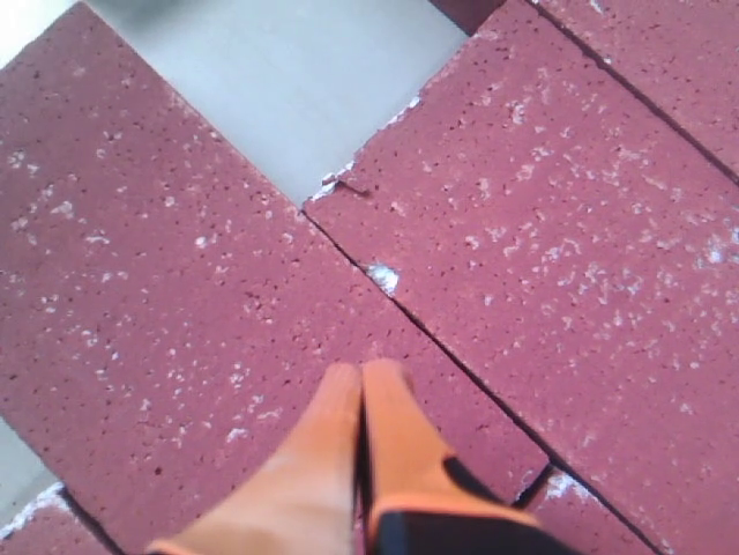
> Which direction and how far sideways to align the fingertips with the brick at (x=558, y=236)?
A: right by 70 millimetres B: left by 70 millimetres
A
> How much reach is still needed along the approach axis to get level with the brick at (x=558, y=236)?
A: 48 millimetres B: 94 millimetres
B
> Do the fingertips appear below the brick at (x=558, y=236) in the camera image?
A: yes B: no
A
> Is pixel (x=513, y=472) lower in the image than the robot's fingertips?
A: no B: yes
B
